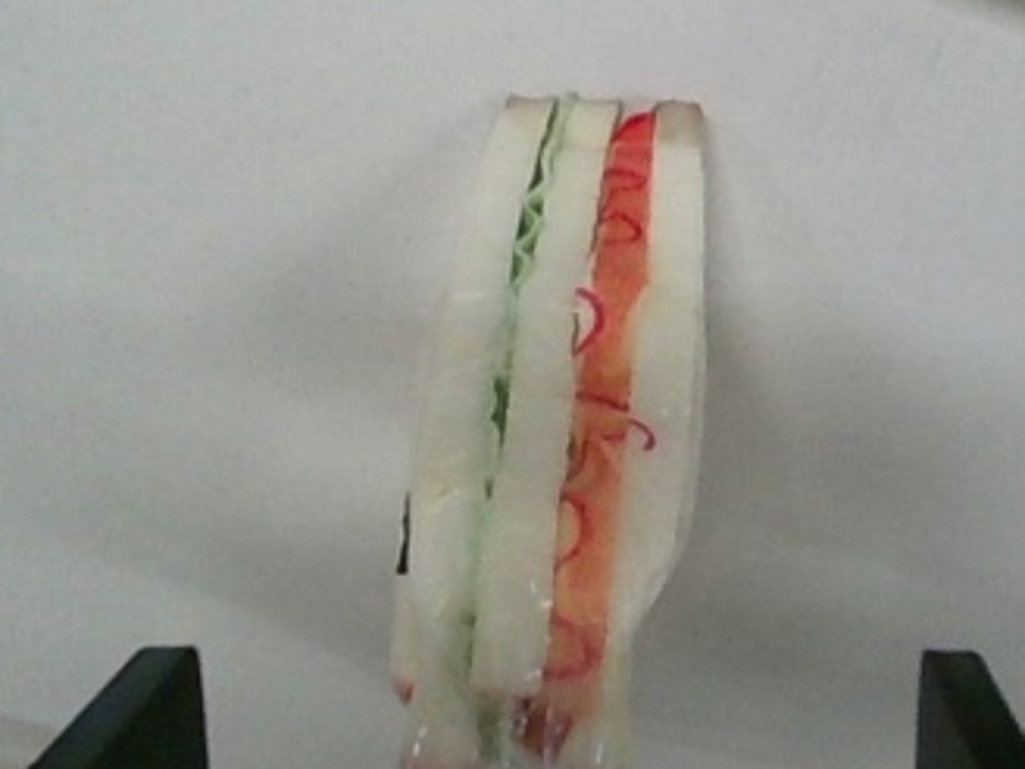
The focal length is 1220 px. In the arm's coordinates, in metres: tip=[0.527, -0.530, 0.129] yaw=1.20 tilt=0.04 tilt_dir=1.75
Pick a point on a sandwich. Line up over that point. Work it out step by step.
Sandwich: at (557, 448)
Spot straight below the gripper: (581, 544)
Offset right in the picture ~ -0.004 m
Offset up in the picture ~ 0.013 m
Picture right, in the arm's axes = (cos(yaw), sin(yaw)) = (cos(1.20), sin(1.20)) = (0.362, 0.932)
Picture up, in the arm's axes = (-sin(yaw), cos(yaw)) = (-0.932, 0.362)
Move = offset right * picture right + offset up * picture up = -0.004 * (0.362, 0.932) + 0.013 * (-0.932, 0.362) = (-0.014, 0.001) m
Goal = tip + move = (0.527, -0.530) + (-0.014, 0.001) = (0.513, -0.529) m
Length of the move = sqrt((-0.014)**2 + 0.001**2) = 0.014 m
Lined up before the move (within 0.02 m)? 0.014 < 0.02, so yes
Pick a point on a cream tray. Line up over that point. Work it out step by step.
Cream tray: at (126, 139)
Spot straight below the gripper: (581, 544)
Offset right in the picture ~ -0.106 m
Offset up in the picture ~ 0.068 m
Picture right, in the arm's axes = (cos(yaw), sin(yaw)) = (cos(1.20), sin(1.20)) = (0.362, 0.932)
Picture up, in the arm's axes = (-sin(yaw), cos(yaw)) = (-0.932, 0.362)
Move = offset right * picture right + offset up * picture up = -0.106 * (0.362, 0.932) + 0.068 * (-0.932, 0.362) = (-0.102, -0.074) m
Goal = tip + move = (0.527, -0.530) + (-0.102, -0.074) = (0.425, -0.604) m
Length of the move = sqrt((-0.102)**2 + (-0.074)**2) = 0.126 m
Lined up before the move (within 0.02 m)? 0.126 >= 0.02, so no
